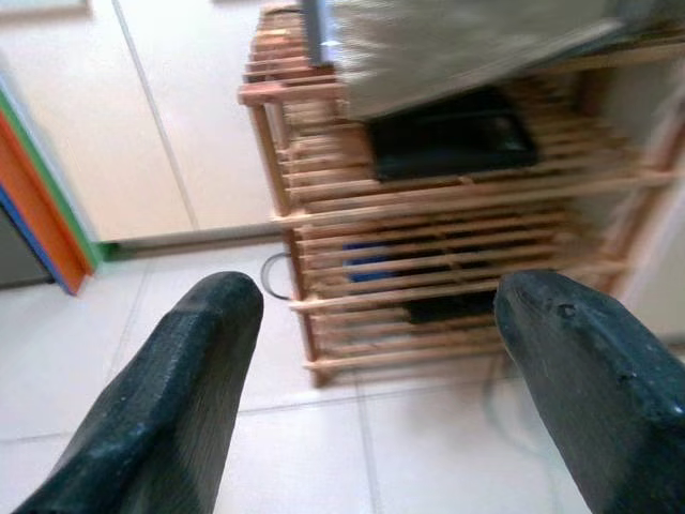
- camera depth of the spot at pixel x=48, y=240: 112.2 centimeters
- the spot at pixel x=589, y=368 to the spot at pixel x=35, y=118 dist: 128.4 centimeters
- the spot at pixel x=35, y=118 camera distance: 103.6 centimeters
- lens-to-spot at pixel x=523, y=348 distance: 9.2 centimeters
- depth of the spot at pixel x=589, y=368: 6.8 centimeters
- distance camera to the spot at pixel x=430, y=237: 88.9 centimeters
- the spot at pixel x=374, y=55 depth from viewpoint: 39.0 centimeters
